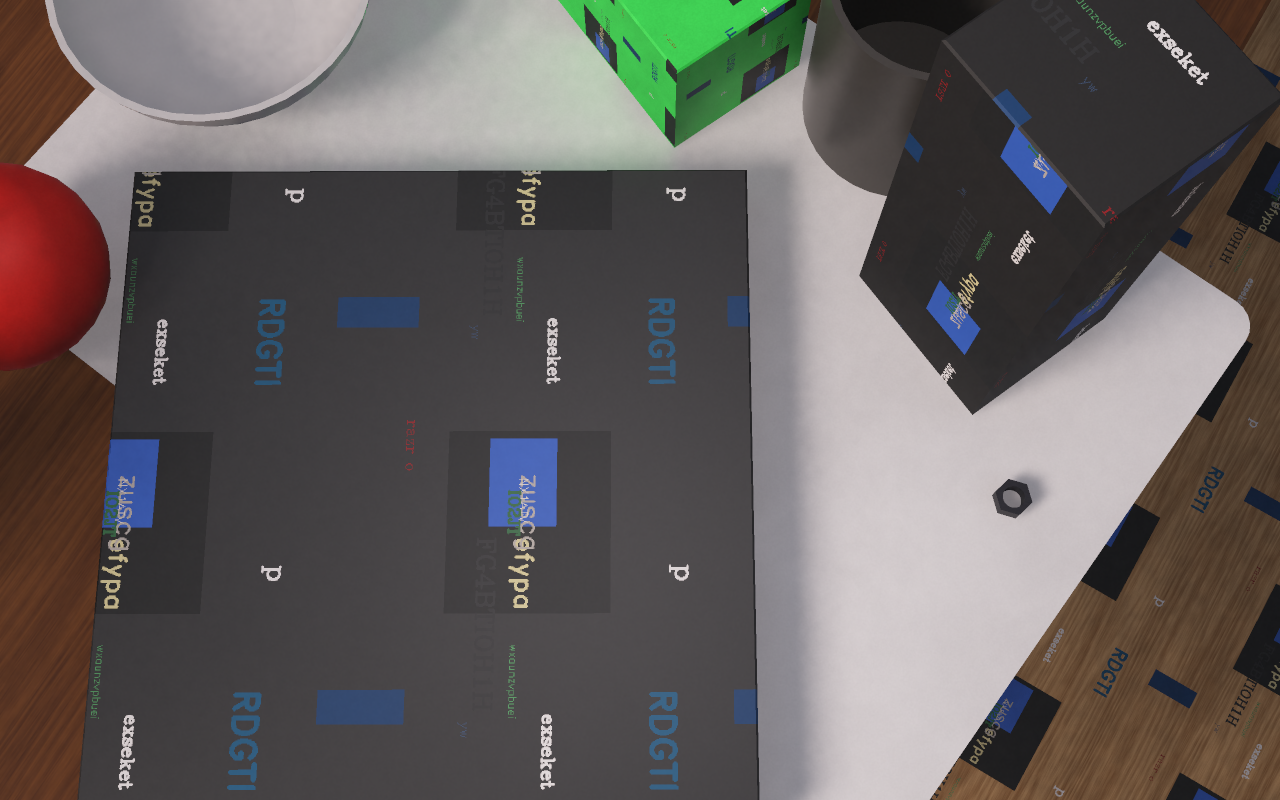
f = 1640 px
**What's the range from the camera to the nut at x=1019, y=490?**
Its depth is about 25.2in.

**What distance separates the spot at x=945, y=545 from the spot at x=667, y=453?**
Roughly 4.5in in a straight line.

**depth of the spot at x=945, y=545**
I'd say 25.1in.

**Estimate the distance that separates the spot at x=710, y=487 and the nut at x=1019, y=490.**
I'd say 4.8in.

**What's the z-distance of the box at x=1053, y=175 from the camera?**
Close to 18.5in.

